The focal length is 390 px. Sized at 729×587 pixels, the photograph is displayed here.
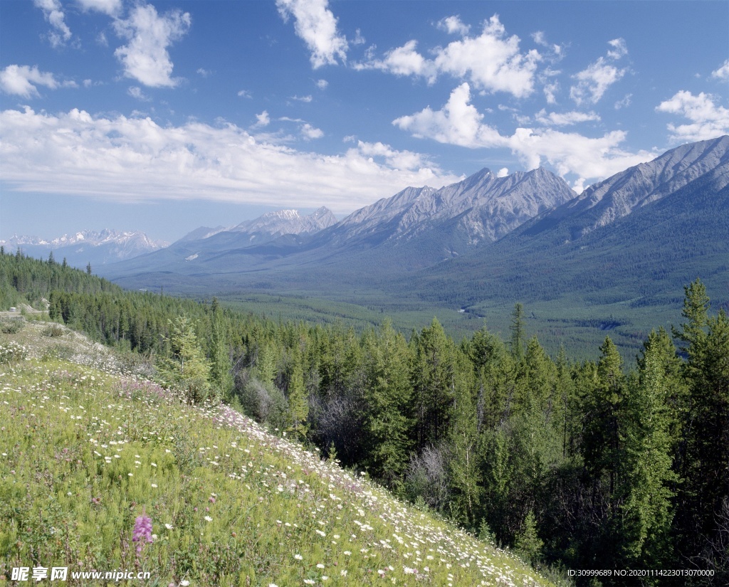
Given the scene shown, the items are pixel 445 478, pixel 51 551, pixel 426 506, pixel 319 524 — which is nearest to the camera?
pixel 51 551

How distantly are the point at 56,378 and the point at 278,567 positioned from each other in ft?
33.5

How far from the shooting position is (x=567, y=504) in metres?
28.3

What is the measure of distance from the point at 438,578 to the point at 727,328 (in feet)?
75.2

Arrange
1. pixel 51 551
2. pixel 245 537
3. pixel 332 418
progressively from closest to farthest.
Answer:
pixel 51 551 → pixel 245 537 → pixel 332 418

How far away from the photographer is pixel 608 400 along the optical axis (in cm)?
2584

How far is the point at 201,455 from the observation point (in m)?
7.69

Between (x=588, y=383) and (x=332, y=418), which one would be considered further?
(x=332, y=418)

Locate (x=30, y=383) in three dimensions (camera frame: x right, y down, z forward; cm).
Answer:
(-896, 241, 1041)

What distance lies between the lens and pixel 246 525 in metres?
5.77

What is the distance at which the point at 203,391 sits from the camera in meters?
15.5

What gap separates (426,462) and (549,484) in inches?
323

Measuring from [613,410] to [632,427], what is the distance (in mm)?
6258

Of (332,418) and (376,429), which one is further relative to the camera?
(332,418)

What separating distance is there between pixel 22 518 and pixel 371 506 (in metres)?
6.25

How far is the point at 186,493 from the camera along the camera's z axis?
20.2ft

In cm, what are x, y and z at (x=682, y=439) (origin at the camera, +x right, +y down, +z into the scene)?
(1689, 775, 2059)

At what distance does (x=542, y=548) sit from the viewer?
23.4 m

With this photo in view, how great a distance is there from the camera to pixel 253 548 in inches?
206

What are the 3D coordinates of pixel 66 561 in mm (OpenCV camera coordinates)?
(-3180, 2865, 4137)

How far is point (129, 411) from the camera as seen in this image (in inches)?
363

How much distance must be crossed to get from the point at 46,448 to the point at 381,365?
25.6 meters

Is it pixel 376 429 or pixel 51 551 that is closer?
pixel 51 551
